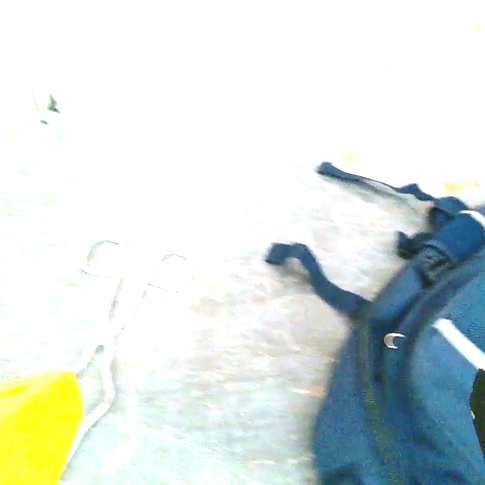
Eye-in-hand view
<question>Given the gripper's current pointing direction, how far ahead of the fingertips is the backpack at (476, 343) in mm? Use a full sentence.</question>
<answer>Only counting the approach direction, the backpack at (476, 343) is forward of the fingertip plane by 161 mm.</answer>
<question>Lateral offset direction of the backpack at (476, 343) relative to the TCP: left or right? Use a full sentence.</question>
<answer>The lateral correction needed for the backpack at (476, 343) is to the right.</answer>
